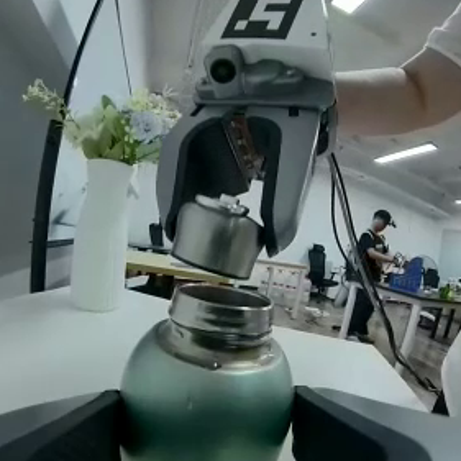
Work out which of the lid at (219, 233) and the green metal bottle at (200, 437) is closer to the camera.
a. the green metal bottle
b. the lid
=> a
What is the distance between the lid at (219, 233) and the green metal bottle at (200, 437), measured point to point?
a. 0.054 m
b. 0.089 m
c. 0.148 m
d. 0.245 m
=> b
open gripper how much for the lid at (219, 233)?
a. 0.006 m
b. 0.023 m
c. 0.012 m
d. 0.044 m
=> d
